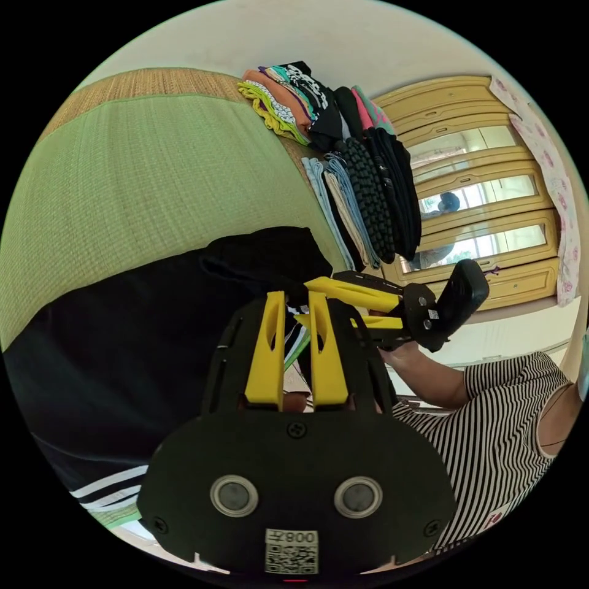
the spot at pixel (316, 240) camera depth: 50.7 cm.
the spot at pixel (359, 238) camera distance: 55.6 cm.
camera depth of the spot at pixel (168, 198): 21.5 cm.
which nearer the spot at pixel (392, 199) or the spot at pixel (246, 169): The spot at pixel (246, 169).
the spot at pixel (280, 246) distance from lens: 35.4 cm.
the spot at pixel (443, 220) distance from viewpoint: 102.3 cm.
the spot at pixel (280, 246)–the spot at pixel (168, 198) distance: 24.0 cm.
